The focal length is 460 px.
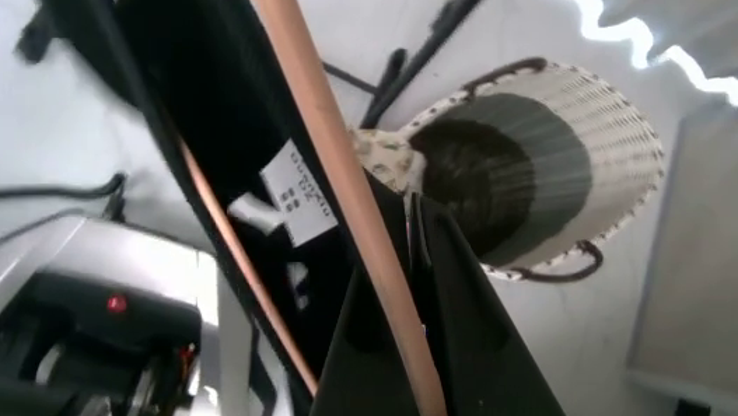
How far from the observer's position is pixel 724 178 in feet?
3.88

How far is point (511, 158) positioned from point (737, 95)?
2.499 ft

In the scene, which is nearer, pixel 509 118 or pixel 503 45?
pixel 509 118

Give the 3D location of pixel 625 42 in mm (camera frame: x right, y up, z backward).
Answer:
(752, 485, -1331)

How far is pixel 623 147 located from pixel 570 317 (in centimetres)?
55.7

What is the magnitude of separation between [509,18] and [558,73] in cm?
59.1

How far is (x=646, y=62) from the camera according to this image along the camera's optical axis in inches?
52.83

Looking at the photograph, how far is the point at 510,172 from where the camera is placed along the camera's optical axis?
1087 mm

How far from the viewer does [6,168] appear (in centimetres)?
90.9

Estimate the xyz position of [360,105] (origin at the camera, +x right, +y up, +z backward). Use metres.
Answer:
(-0.020, 0.250, -1.119)

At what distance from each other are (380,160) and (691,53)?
1201 millimetres

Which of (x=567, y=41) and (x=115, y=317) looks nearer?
(x=115, y=317)

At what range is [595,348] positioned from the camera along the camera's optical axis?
3.998ft

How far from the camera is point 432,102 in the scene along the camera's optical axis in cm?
117.3

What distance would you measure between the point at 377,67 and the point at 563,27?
1.882 feet

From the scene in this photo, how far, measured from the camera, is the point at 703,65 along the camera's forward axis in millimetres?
1329

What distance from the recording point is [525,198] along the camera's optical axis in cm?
105.2

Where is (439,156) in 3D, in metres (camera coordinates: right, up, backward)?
(0.173, 0.127, -1.124)

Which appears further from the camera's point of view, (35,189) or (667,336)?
(667,336)

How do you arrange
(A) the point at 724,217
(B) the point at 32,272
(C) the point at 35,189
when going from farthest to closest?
1. (A) the point at 724,217
2. (C) the point at 35,189
3. (B) the point at 32,272

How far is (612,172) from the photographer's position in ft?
2.84

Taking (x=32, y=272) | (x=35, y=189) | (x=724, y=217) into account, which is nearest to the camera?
(x=32, y=272)

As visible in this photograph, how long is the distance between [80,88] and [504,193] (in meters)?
0.98
